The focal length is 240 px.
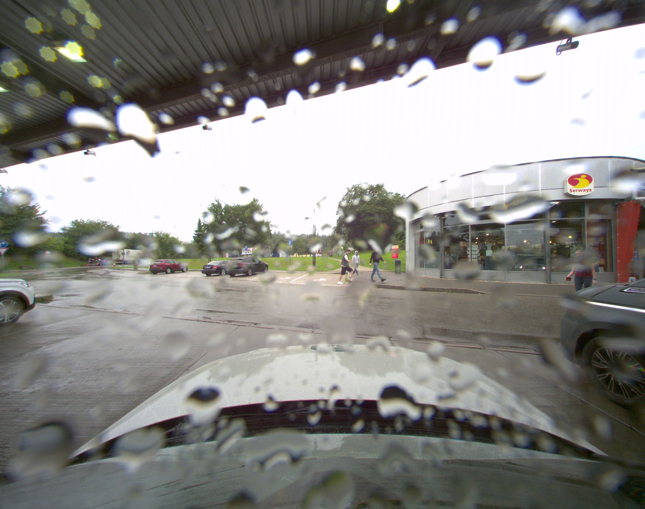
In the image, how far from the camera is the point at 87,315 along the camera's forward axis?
6390 millimetres

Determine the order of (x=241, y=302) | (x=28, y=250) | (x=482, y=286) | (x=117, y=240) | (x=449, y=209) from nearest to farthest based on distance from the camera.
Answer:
(x=241, y=302)
(x=482, y=286)
(x=449, y=209)
(x=28, y=250)
(x=117, y=240)

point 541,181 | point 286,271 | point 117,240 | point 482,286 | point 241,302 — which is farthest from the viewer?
point 117,240

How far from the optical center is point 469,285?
10071mm

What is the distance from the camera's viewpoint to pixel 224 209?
5546cm

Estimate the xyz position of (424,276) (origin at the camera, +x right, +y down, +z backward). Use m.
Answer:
(5.82, 1.42, -14.46)

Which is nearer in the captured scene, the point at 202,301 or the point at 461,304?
the point at 461,304

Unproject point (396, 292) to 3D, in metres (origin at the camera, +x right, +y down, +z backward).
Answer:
(2.76, 1.55, -9.65)

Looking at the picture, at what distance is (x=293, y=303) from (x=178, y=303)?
3.94 meters

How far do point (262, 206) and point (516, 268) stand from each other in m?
51.7

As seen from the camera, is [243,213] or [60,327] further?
[243,213]

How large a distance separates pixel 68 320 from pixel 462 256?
19.5 meters

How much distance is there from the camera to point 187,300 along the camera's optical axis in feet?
29.0

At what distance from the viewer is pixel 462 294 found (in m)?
9.01

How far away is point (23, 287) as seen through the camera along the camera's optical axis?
19.1 ft

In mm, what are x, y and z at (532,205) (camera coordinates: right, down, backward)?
(9967, -2259, -11715)

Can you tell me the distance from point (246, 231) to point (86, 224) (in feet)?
155

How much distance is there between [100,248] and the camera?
58.8 m

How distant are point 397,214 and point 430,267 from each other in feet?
97.5

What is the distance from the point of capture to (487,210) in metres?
12.1

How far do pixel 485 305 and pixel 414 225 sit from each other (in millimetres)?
10312

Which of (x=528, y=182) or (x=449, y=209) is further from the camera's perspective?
(x=449, y=209)

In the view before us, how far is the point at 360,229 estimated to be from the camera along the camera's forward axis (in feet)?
154
